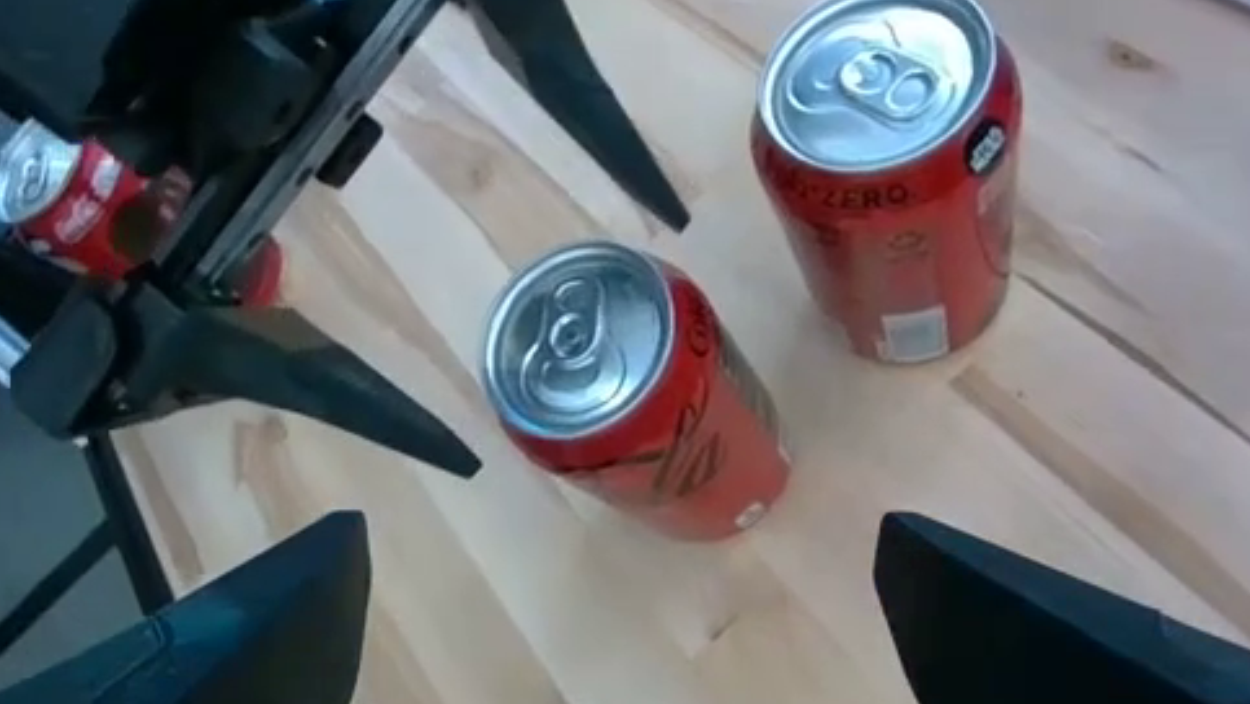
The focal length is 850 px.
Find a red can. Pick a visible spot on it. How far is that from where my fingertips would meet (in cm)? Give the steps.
Where the fingertips would meet: at (648, 559), depth ≈ 10.9 cm
Red can: at (630, 397), depth ≈ 20.2 cm
Ahead = object depth − fingertip depth = 20.2 − 10.9 = 9.3 cm
Right of the fingertips ≈ 0.5 cm
Down from the fingertips ≈ -2.3 cm
Distance = √(ahead² + right² + down²) = √(9.3² + 0.5² + (-2.3)²) = 9.6 cm
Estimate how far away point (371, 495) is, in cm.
38.1
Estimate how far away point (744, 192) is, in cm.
34.5
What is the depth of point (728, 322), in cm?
33.2
